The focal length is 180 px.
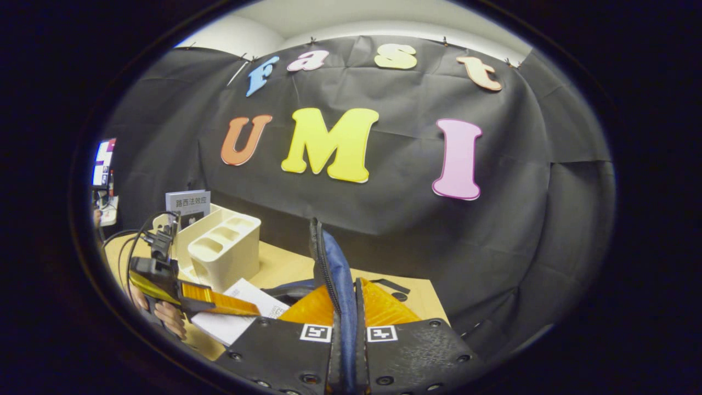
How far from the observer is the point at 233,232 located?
1.316 feet

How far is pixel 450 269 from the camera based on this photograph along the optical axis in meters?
0.517

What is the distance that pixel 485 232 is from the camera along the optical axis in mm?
456

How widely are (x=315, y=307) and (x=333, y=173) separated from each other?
21.75 inches

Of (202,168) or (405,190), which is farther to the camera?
(202,168)

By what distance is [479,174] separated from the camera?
43.2 cm

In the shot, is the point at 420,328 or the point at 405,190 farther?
the point at 405,190

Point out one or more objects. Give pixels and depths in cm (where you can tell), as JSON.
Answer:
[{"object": "bookshelf", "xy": [222, 247]}, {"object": "schoolbag", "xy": [332, 274], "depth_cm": 11.8}]

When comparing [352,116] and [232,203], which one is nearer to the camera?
[352,116]

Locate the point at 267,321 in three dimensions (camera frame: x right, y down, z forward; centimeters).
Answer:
(-4.0, 6.1, 6.7)

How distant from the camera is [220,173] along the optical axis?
2.506 feet

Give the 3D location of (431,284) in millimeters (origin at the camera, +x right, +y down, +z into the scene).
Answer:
(308, 293, 563)

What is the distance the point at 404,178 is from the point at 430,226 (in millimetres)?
188

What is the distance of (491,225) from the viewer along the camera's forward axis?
0.444m

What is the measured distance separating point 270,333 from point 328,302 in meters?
0.048

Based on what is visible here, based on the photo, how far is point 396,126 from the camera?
0.519 metres

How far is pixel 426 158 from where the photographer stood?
48.9cm

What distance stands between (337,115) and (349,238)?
0.511 m
